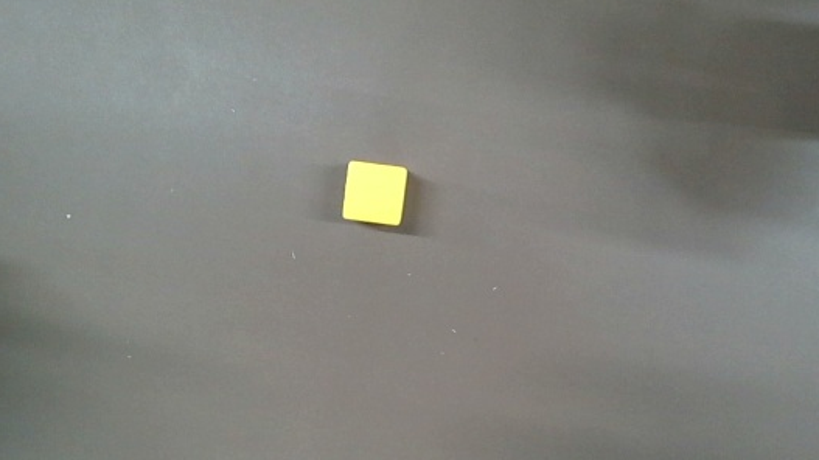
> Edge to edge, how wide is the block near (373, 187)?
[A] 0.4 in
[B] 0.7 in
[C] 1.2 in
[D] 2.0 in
D
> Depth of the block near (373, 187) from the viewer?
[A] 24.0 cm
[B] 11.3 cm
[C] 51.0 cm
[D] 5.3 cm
C
